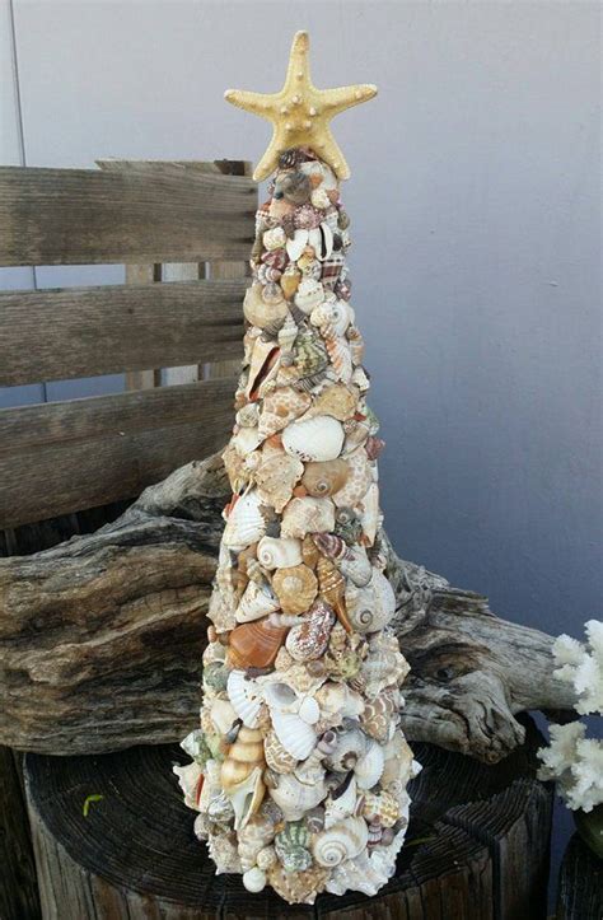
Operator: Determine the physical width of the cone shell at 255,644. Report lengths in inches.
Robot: Approximately 1.1 inches.
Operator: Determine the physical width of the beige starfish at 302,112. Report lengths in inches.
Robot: Approximately 3.3 inches.
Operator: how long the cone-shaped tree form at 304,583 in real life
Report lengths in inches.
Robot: Approximately 20.2 inches.
